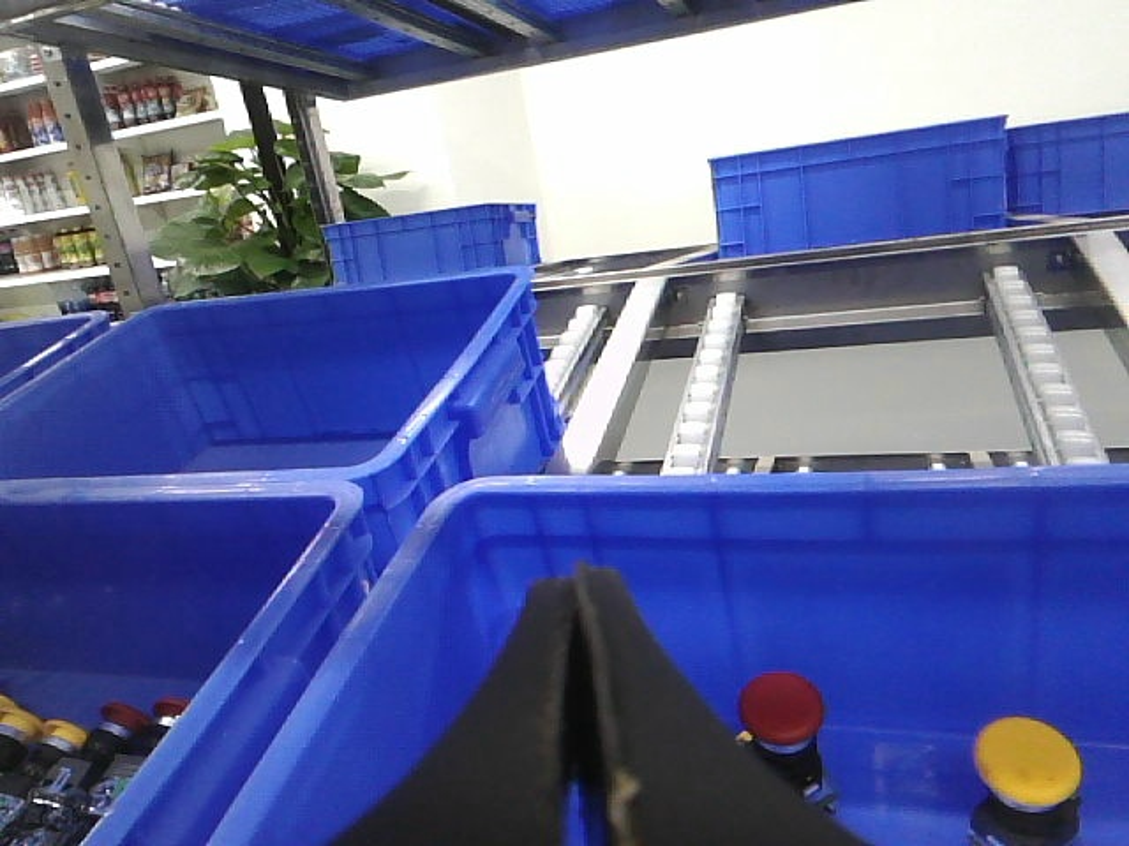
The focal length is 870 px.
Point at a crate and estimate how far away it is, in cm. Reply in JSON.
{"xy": [930, 180], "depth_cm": 131.4}
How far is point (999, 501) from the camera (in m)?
0.377
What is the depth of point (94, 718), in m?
0.596
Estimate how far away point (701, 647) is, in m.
0.467
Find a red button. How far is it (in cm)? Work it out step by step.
Location: (782, 704)
Opposite edges: (740, 708), (822, 708)
Size in pixels = 822 - 740 = 82 px
True size ~ 3.7 cm
Distance = focal length * true size / size in pixels = 870 * 3.7 / 82 = 39.3 cm
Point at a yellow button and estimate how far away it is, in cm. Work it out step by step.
Location: (1029, 765)
Opposite edges: (1027, 718), (1027, 809)
Size in pixels = 809 - 718 = 91 px
True size ~ 3.7 cm
Distance = focal length * true size / size in pixels = 870 * 3.7 / 91 = 35.4 cm
